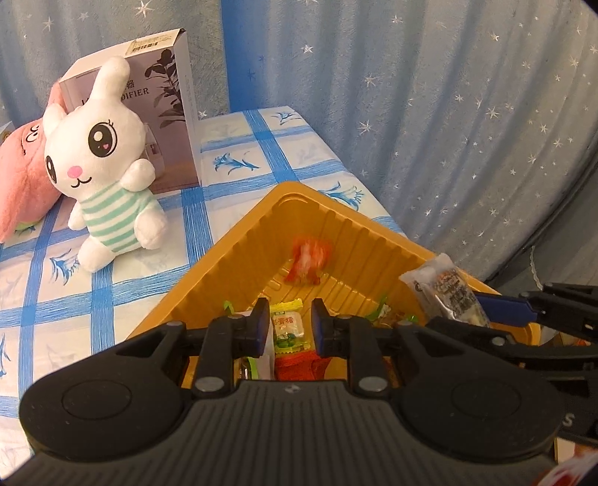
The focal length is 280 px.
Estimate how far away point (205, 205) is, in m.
0.32
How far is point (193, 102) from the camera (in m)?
0.33
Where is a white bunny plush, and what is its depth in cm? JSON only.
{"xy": [101, 161], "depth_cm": 19.0}
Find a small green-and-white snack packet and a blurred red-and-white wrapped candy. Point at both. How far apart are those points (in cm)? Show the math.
Small green-and-white snack packet: at (287, 327), depth: about 21.6 cm
Blurred red-and-white wrapped candy: at (309, 262), depth: about 24.0 cm
Gap across the image: about 5.4 cm
Depth gap = 24.0 - 21.6 = 2.4 cm
Straight-line distance = sqrt(gap across the image^2 + depth gap^2) = sqrt(5.4^2 + 2.4^2) = 5.9 cm
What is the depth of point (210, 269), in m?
0.19
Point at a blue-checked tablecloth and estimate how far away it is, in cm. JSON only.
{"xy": [262, 157], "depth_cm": 38.1}
